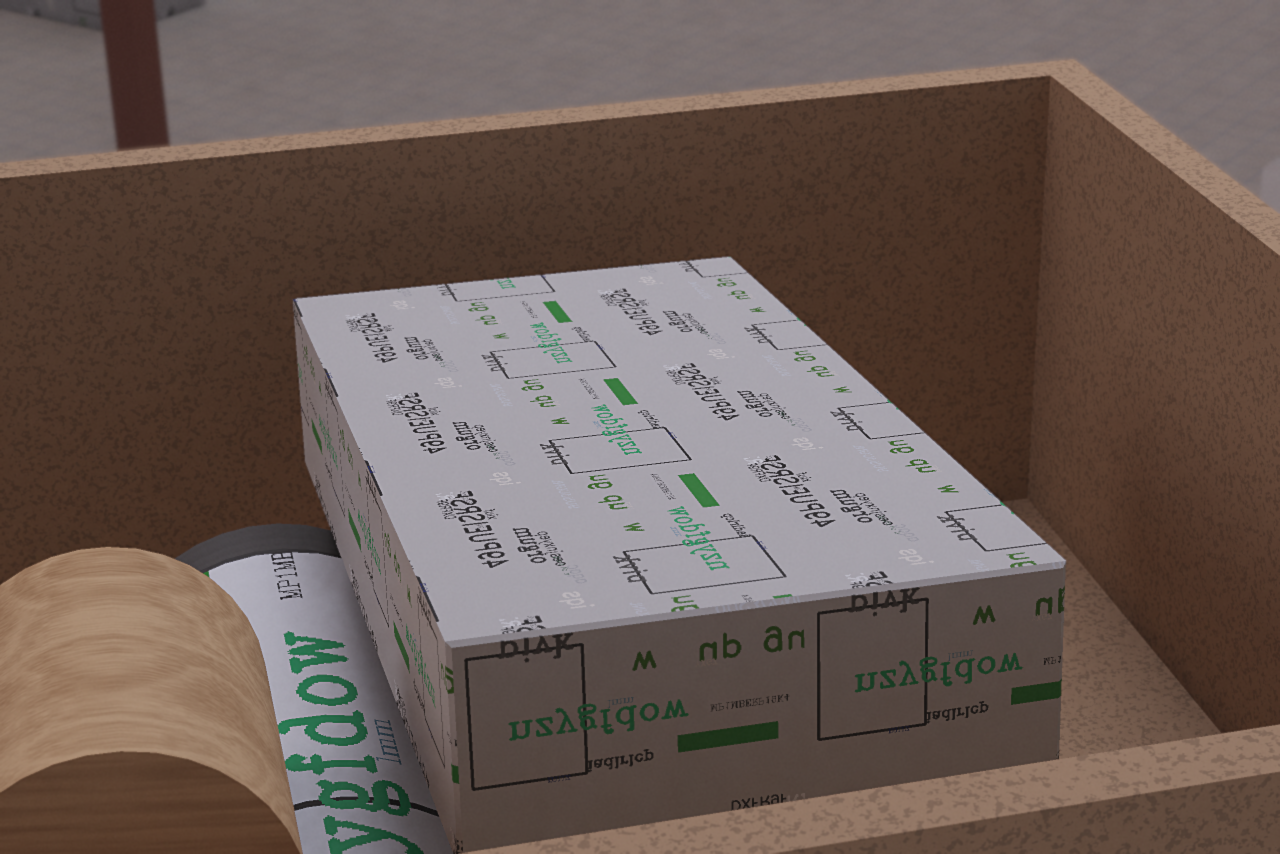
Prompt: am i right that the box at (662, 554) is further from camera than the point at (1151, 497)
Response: No

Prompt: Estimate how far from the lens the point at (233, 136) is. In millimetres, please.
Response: 3297

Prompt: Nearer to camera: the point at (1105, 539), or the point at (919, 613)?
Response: point at (919, 613)

